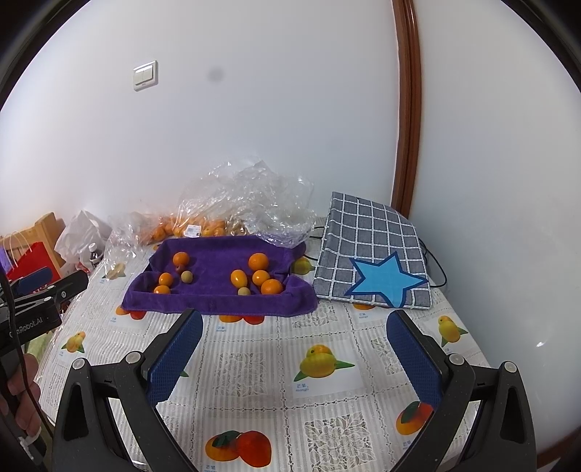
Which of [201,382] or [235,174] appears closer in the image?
[201,382]

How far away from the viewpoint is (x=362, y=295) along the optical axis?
1.265 ft

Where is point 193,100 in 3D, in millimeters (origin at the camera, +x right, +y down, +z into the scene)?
(-297, -432, 501)

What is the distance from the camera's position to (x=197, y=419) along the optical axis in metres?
0.210

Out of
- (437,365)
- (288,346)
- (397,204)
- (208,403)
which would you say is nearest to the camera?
(437,365)

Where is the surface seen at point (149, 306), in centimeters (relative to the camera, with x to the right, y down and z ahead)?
(-29.2, 11.8, 36.8)

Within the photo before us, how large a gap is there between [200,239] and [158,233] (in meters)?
0.176

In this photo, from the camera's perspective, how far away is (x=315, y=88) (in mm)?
523

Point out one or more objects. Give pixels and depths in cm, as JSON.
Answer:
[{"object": "tan round fruit", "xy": [187, 276], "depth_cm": 43.2}, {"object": "small tan fruit", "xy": [242, 292], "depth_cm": 39.8}, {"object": "blue star", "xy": [374, 269], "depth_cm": 44.7}, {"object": "purple towel", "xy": [218, 301], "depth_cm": 37.0}]

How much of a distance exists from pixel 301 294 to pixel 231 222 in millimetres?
327

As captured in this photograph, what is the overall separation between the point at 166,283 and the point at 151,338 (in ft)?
0.431

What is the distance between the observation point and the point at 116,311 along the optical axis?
352 millimetres

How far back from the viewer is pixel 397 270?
435 mm

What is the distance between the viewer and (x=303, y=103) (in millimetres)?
547

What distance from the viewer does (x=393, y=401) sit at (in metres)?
0.231

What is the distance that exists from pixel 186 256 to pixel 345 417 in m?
0.458

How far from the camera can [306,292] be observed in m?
0.387
